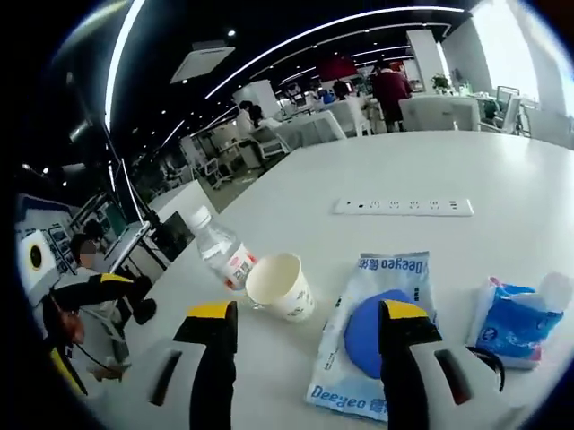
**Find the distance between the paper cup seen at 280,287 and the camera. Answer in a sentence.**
The distance between the lens and the paper cup seen at 280,287 is 209 mm.

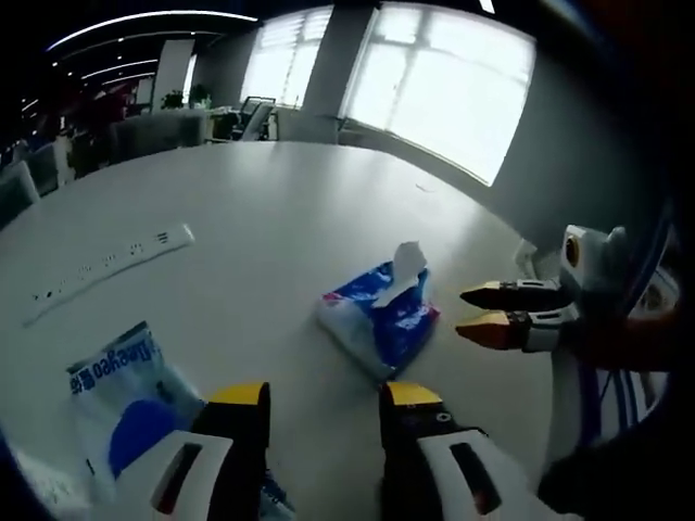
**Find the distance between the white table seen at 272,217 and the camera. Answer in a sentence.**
The distance between the lens and the white table seen at 272,217 is 353 mm.

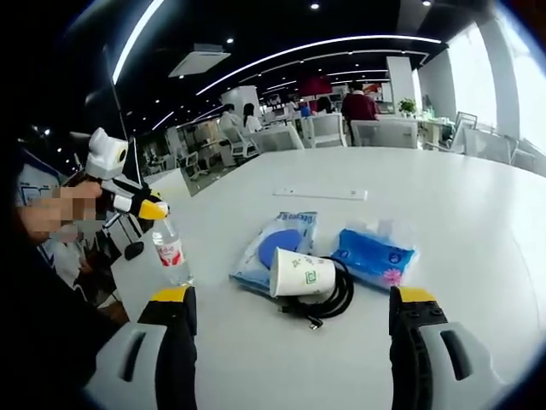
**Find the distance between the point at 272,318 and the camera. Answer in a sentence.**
The distance between the lens and the point at 272,318 is 258 mm.

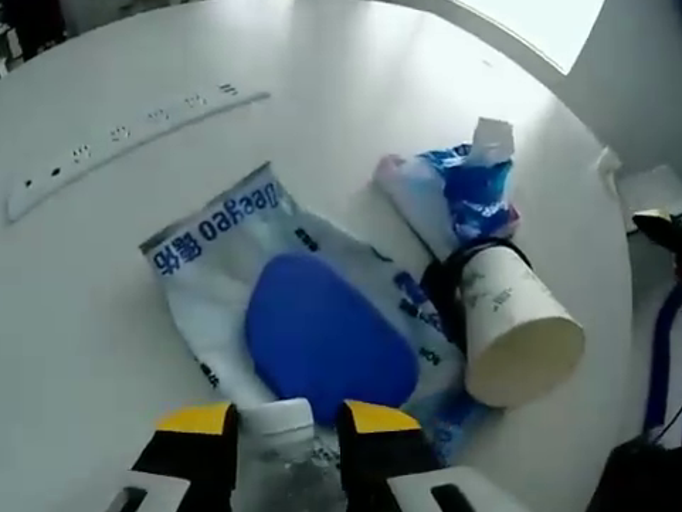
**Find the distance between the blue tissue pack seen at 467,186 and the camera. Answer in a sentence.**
The distance between the lens and the blue tissue pack seen at 467,186 is 223 mm.

